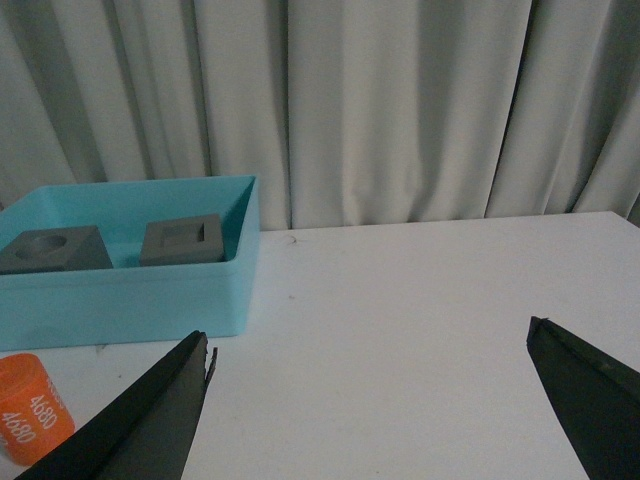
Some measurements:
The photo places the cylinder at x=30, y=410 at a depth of 29.7cm.
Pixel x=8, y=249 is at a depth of 44.9cm.
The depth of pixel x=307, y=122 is 54.0cm.
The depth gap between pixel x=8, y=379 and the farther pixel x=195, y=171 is 28.6cm.
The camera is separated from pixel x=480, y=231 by 61.6cm.
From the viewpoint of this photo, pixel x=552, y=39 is 50.2cm away.
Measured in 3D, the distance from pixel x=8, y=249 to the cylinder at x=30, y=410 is 23.7cm.
